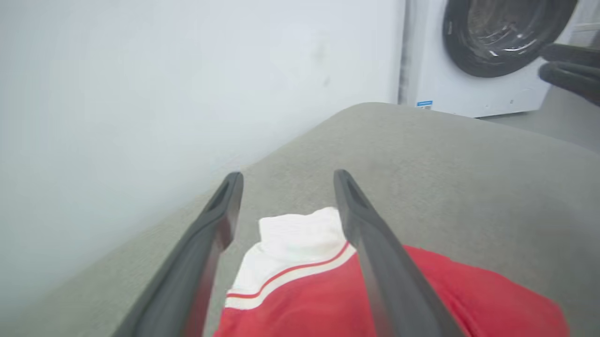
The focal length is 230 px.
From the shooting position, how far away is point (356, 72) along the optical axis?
2.781 ft

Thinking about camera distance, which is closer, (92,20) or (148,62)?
(92,20)

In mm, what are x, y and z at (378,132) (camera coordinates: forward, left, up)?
(483, -166, 61)

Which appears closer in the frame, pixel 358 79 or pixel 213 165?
pixel 213 165

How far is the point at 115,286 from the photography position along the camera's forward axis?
0.870 feet

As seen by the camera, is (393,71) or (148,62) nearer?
(148,62)

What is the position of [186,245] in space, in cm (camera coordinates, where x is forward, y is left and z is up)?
(6.9, 3.4, -2.6)

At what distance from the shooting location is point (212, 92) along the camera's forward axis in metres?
0.516

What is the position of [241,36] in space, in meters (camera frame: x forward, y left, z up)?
(0.521, 0.134, 0.286)

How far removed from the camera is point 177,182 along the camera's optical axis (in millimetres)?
526

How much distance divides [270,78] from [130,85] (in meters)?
0.315

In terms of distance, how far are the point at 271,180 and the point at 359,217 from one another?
0.322 m

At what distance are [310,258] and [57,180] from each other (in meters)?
0.465

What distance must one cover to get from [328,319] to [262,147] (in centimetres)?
54.5

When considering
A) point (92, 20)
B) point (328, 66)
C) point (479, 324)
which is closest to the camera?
point (479, 324)

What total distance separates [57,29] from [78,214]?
0.321 metres

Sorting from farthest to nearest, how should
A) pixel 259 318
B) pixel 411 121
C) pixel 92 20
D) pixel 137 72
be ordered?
pixel 411 121, pixel 137 72, pixel 92 20, pixel 259 318

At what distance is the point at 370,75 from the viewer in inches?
36.06

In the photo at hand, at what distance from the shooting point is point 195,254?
0.220 ft

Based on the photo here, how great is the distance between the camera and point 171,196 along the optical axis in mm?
526

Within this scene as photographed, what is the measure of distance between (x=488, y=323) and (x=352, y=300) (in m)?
0.090

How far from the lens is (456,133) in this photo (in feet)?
1.454

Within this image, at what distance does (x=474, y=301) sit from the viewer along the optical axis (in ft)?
0.514
